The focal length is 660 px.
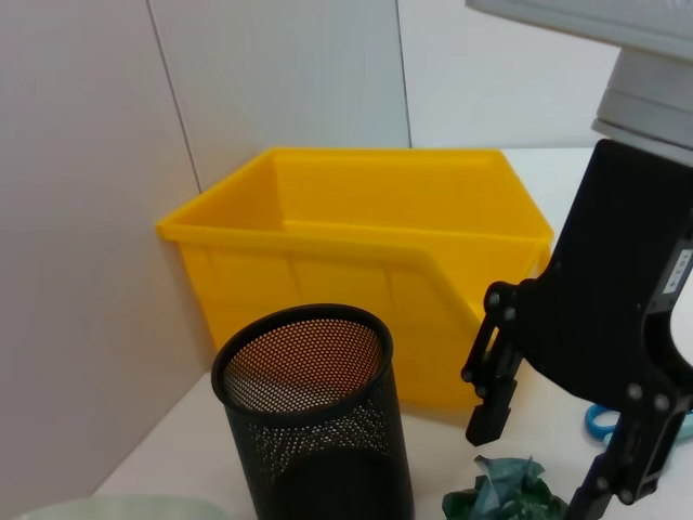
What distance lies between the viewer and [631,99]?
7.36 inches

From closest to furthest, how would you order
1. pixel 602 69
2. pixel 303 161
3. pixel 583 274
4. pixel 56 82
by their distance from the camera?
pixel 583 274, pixel 56 82, pixel 303 161, pixel 602 69

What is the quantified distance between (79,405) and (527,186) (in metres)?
0.475

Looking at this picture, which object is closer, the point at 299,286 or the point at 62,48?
the point at 62,48

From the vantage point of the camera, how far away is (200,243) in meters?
0.403

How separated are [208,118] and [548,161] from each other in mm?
413

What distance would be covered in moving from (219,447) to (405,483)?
13.4cm

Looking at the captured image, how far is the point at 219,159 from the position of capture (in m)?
0.467

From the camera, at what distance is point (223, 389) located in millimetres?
285

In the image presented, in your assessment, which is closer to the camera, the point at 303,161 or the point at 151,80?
the point at 151,80

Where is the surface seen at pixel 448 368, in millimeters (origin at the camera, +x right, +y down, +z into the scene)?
(62, 60, 370)

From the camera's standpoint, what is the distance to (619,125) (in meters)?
0.191

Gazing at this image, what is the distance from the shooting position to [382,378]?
275 millimetres

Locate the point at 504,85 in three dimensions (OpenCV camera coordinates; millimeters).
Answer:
(185, -199, 742)

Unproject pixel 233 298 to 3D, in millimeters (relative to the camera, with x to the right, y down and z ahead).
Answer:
(-67, 23, 423)

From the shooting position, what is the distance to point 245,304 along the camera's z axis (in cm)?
42.1

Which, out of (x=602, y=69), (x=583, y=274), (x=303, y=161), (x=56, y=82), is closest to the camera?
(x=583, y=274)

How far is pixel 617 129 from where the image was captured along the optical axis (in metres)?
0.193

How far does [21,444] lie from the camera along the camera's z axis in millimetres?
340

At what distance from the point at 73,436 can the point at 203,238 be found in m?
0.132

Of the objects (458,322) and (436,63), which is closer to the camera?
(458,322)

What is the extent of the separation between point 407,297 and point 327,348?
0.054 m

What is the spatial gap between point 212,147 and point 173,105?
0.048 meters
